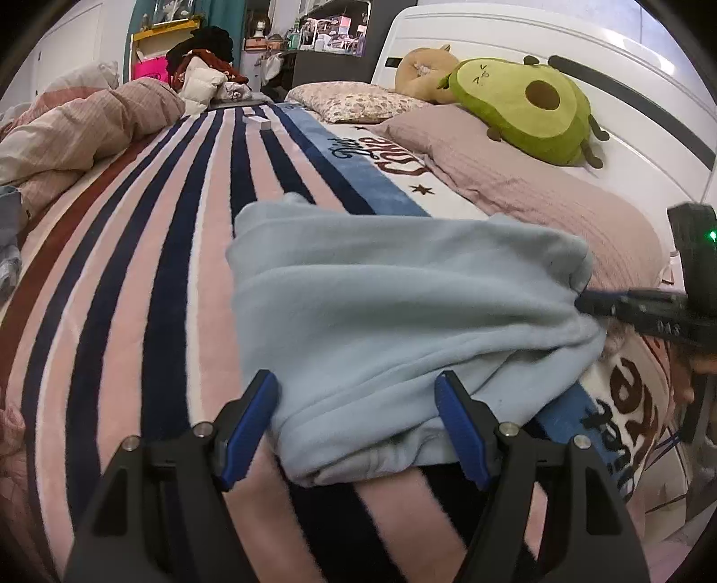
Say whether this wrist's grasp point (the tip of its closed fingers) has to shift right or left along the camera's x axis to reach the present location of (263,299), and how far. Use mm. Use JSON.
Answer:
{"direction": "left", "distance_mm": 42}

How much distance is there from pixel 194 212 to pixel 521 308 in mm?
321

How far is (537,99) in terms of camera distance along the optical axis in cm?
36.7

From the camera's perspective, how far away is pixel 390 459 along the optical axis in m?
0.103

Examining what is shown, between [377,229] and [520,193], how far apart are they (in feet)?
0.913

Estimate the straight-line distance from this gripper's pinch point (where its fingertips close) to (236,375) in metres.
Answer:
0.069

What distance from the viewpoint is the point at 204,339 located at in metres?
0.154

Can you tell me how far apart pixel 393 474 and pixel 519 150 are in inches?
23.89

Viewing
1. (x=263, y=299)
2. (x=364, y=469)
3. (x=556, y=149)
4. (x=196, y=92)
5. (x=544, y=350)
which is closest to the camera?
(x=364, y=469)

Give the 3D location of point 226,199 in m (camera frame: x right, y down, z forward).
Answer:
(-0.155, -0.123, 0.286)

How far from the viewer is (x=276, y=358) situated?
118 mm

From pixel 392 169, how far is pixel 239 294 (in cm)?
37.3

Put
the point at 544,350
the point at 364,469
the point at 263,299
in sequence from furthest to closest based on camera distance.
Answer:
the point at 544,350, the point at 263,299, the point at 364,469

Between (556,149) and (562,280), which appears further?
(556,149)

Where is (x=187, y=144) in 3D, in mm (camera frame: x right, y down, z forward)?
(-382, -356, 460)

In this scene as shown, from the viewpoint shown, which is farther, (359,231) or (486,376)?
(359,231)

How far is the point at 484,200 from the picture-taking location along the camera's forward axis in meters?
0.344

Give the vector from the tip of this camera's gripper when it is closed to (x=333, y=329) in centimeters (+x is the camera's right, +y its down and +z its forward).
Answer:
(-1.0, -2.2, -0.7)

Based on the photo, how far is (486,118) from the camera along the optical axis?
465mm

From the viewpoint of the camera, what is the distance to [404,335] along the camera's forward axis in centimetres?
13.1

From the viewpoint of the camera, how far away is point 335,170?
0.383 meters

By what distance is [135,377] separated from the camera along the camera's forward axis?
12.4cm

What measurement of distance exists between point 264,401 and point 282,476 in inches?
1.86

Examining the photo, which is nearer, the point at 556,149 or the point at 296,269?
the point at 296,269

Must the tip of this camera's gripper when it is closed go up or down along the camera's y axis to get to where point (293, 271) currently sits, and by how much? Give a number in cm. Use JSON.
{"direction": "up", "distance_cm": 4.9}

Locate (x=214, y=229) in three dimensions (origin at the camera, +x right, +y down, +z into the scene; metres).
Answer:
(-0.139, -0.071, 0.239)

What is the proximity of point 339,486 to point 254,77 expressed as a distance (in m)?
2.916
